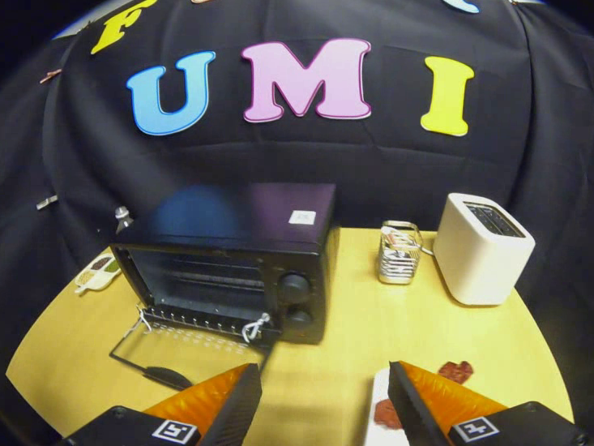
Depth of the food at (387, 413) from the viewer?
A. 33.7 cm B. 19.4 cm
B.
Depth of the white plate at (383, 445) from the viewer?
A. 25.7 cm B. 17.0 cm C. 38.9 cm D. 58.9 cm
B.
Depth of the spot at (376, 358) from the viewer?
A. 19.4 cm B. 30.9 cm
B.
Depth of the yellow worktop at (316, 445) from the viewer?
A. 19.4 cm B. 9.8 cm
A.
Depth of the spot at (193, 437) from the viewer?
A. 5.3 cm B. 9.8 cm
A.
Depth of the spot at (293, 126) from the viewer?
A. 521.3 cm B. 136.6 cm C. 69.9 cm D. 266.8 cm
C.
